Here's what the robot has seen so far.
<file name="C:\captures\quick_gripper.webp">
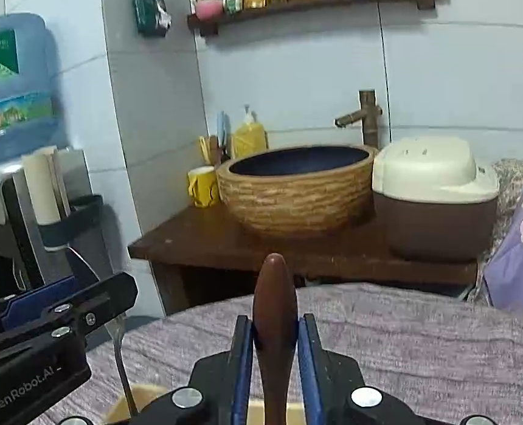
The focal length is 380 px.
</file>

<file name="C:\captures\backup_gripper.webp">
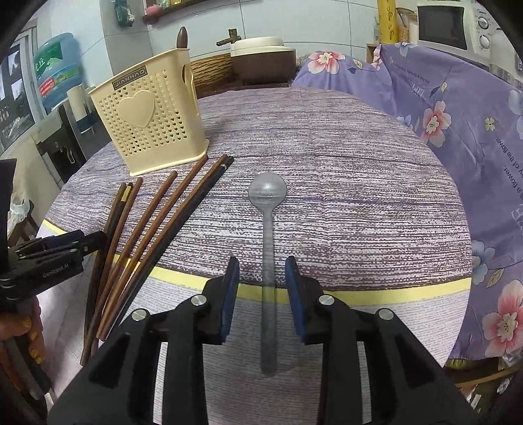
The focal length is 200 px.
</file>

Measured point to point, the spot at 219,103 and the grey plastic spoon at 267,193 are 0.393 metres apart.
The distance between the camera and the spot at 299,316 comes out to 0.073 metres.
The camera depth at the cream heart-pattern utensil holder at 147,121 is 0.207 metres.
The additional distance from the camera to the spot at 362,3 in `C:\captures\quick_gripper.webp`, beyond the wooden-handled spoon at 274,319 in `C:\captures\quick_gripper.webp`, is 0.783 metres.
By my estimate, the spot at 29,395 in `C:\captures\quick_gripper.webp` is 0.082 metres from the camera.
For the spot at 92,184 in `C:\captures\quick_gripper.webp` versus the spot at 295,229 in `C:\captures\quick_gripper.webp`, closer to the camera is the spot at 295,229 in `C:\captures\quick_gripper.webp`.
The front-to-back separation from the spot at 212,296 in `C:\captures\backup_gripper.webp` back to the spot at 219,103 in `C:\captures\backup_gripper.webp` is 0.375 metres.
